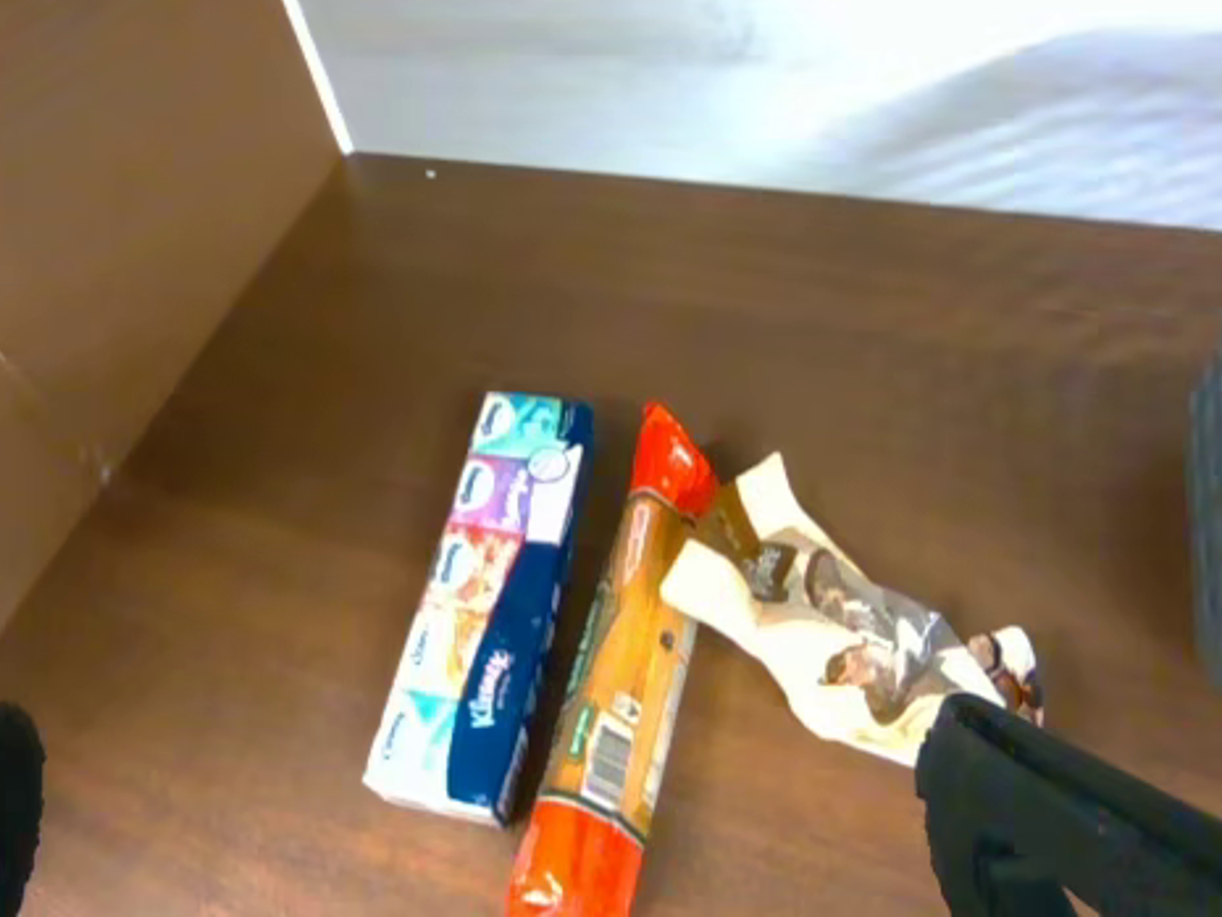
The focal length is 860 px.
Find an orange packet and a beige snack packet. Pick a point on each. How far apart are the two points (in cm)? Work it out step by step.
Orange packet: pixel (582, 842), depth ≈ 40.7 cm
Beige snack packet: pixel (863, 652), depth ≈ 45.4 cm
Offset in the image plane ≈ 17.3 cm
Depth offset = 45.4 - 40.7 = 4.7 cm
Total distance = √(offset in the image plane² + depth offset²) = √(17.3² + 4.7²) = 17.9 cm
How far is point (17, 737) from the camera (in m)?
0.090
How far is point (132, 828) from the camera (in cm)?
51.1
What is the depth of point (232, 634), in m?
0.577
